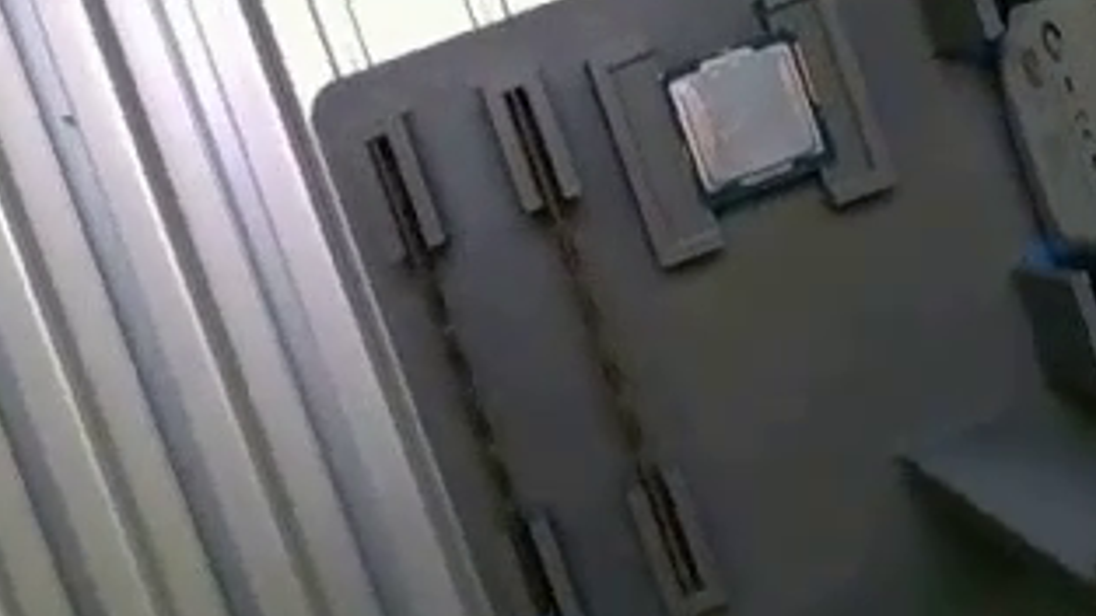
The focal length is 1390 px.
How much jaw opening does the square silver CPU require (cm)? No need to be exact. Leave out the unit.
3
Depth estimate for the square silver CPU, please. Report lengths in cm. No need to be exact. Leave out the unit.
35
